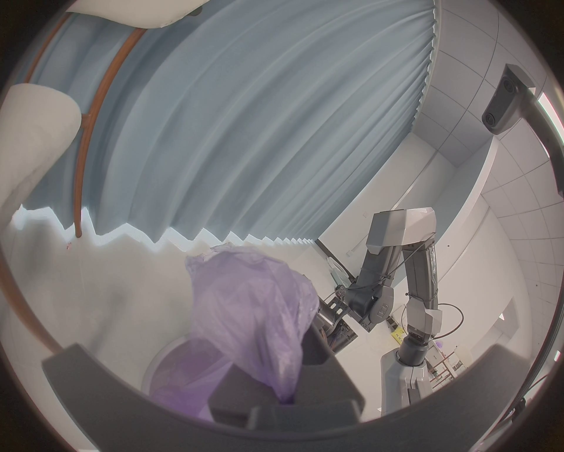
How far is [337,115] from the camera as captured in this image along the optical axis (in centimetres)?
69.6

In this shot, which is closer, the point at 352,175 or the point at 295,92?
the point at 295,92

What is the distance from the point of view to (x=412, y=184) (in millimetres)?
1982

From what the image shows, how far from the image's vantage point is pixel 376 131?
1109 millimetres

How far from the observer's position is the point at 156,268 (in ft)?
1.455

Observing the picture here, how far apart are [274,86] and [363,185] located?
2.143 metres

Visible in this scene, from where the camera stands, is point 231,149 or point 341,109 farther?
point 341,109

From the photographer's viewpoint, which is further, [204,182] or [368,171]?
[368,171]

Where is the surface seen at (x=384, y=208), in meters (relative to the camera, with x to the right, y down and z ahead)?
(1.676, -0.300, 2.199)

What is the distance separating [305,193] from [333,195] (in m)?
0.569

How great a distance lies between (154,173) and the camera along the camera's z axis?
0.385 meters

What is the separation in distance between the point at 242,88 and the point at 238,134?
0.577ft

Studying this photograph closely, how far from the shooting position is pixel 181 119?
1.093ft

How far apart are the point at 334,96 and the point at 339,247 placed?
2.248 meters

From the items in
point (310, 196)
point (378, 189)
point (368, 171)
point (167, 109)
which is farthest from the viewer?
point (378, 189)

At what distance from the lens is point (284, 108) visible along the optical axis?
0.465 metres

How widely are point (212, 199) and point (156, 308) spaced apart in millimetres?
442

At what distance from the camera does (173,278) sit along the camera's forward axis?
0.474m

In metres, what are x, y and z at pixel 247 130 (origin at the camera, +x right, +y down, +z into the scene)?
(-0.125, -0.347, 0.485)

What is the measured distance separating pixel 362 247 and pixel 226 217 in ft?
7.524

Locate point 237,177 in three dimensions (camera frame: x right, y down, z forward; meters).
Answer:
(-0.211, -0.235, 0.691)

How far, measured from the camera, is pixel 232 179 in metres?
0.556

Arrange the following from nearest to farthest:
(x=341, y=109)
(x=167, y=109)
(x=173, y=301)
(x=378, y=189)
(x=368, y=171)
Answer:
(x=167, y=109) → (x=173, y=301) → (x=341, y=109) → (x=368, y=171) → (x=378, y=189)
